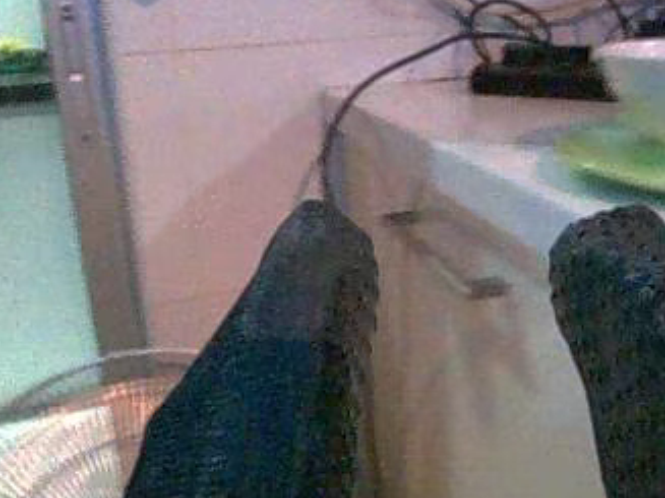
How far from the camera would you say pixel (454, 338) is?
Approx. 64.1 cm

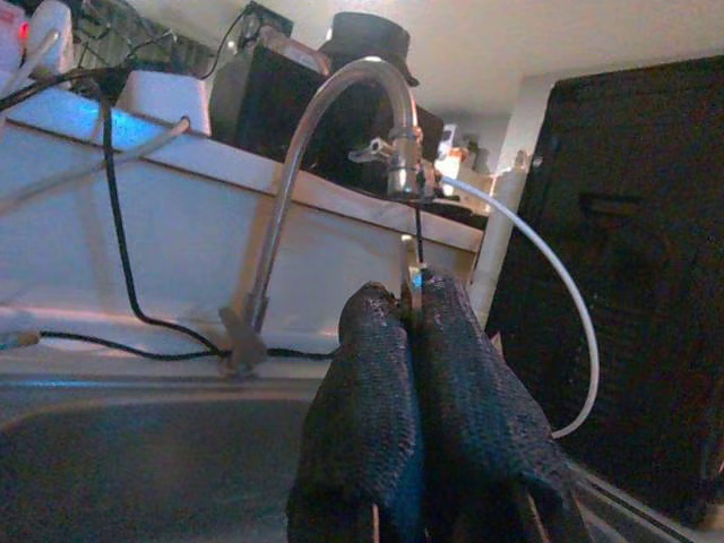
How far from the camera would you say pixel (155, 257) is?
Approx. 45.6 cm

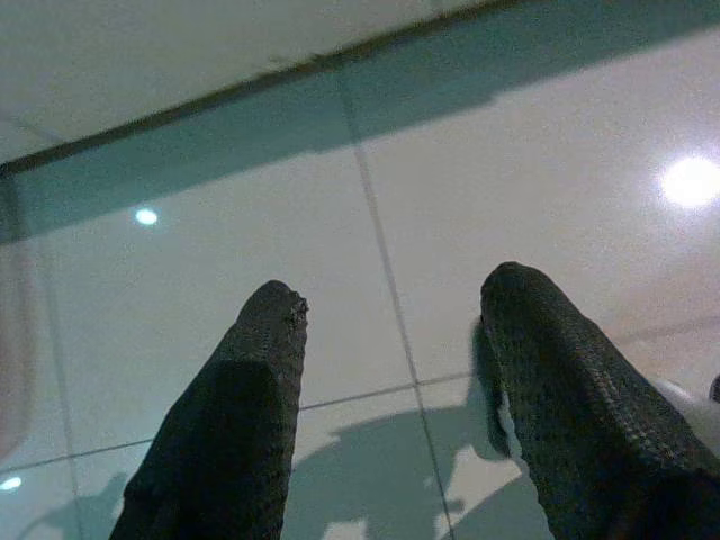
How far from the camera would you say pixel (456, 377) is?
Approx. 60.9 cm

